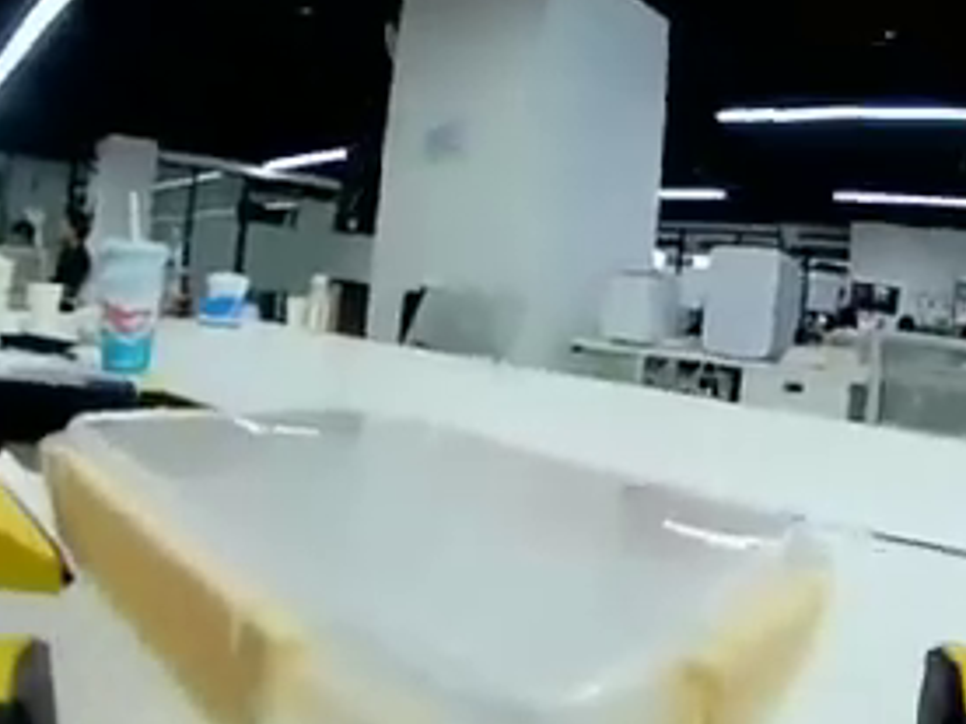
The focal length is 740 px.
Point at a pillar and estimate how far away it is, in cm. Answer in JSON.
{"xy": [502, 78], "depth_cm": 283.2}
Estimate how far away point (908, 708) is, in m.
0.214
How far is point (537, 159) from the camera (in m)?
2.687
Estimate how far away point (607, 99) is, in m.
2.941
